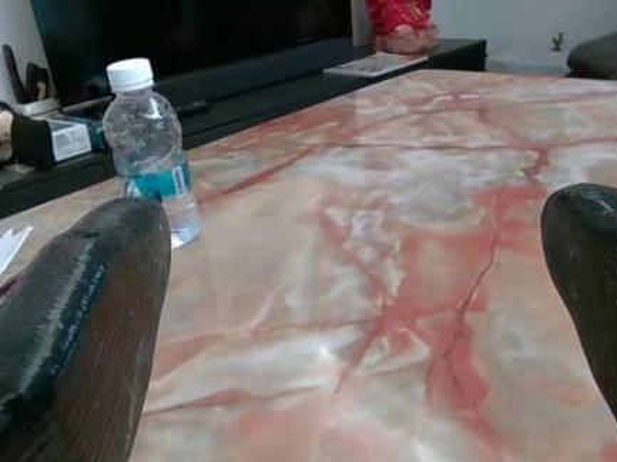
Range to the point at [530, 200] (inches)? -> 18.0 in
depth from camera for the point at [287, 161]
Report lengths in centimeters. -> 60.1 cm
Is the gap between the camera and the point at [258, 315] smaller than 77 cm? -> yes
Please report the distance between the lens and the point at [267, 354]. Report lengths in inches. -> 12.4 in
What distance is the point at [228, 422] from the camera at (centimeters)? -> 27.1 cm
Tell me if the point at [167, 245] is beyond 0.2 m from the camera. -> no
